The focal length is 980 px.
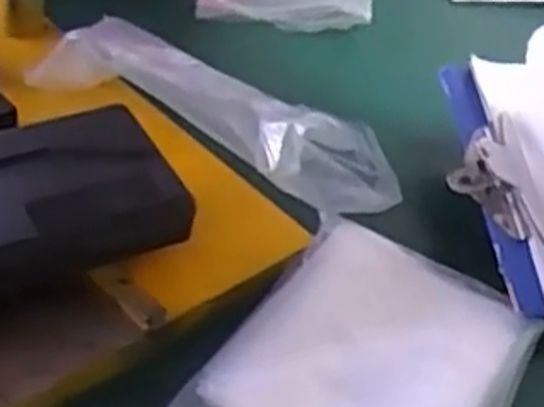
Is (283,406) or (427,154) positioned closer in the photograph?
(283,406)

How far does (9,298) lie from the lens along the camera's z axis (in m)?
0.51

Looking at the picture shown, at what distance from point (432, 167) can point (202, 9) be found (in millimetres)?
226

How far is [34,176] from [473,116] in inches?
13.07

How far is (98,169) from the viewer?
1.796ft

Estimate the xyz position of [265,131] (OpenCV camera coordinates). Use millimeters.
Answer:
(-4, -44, 598)

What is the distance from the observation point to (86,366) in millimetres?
515

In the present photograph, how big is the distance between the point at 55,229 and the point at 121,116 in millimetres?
102

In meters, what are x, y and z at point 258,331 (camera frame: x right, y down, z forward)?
(-0.008, 0.071, 0.550)

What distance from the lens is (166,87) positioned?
607mm

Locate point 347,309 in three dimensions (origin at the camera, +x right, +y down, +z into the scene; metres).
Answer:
(0.044, 0.061, 0.572)

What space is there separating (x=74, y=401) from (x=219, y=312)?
0.317 feet

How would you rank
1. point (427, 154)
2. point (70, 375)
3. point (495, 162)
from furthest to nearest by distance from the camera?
point (427, 154) → point (495, 162) → point (70, 375)

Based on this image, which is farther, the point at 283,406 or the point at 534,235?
the point at 534,235

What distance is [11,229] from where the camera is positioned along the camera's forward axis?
50.4cm

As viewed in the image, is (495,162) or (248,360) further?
(495,162)

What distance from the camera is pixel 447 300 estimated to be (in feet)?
1.95

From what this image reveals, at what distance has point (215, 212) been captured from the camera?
0.63m

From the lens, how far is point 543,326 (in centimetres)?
59.1

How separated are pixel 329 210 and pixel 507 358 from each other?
0.14m

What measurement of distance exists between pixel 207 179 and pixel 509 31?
0.36m

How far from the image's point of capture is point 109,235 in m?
0.53

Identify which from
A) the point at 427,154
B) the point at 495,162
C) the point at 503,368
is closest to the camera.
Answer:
the point at 503,368
